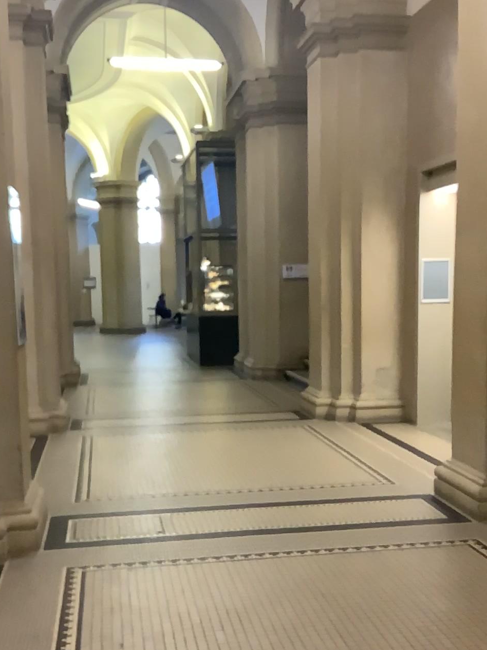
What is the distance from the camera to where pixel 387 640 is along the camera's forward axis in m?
3.43

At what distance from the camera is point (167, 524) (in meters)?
4.93

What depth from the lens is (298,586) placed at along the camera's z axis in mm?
4056

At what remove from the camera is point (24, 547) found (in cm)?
464

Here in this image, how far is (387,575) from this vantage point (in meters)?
4.20

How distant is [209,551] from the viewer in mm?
4580
